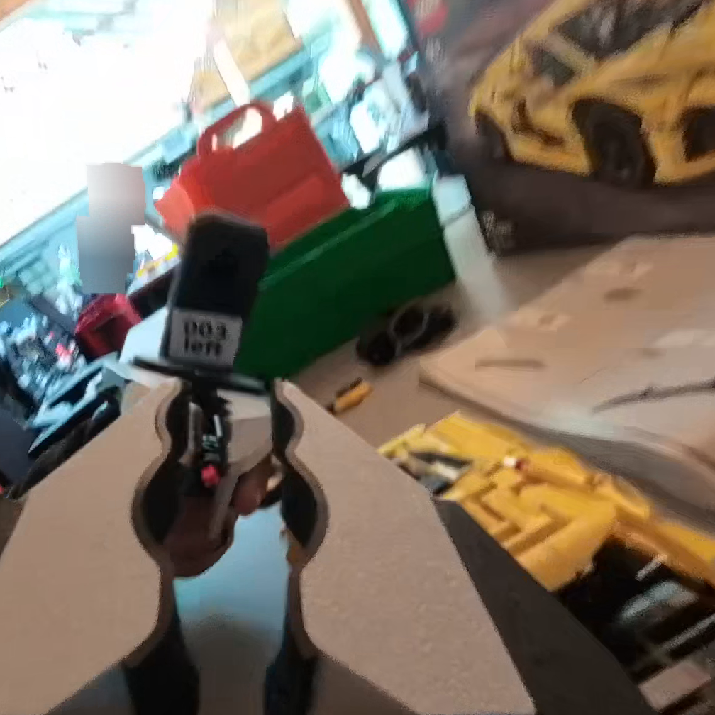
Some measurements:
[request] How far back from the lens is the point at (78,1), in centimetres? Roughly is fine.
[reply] I'd say 504 cm.
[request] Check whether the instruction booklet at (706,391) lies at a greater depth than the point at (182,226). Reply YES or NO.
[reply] NO
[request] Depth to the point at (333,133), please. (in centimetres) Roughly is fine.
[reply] 473 cm.
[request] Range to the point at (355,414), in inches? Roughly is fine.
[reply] The point at (355,414) sits about 18 in away.
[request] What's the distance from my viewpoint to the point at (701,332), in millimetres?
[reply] The depth is 347 mm.
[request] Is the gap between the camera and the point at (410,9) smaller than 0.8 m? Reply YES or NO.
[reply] YES
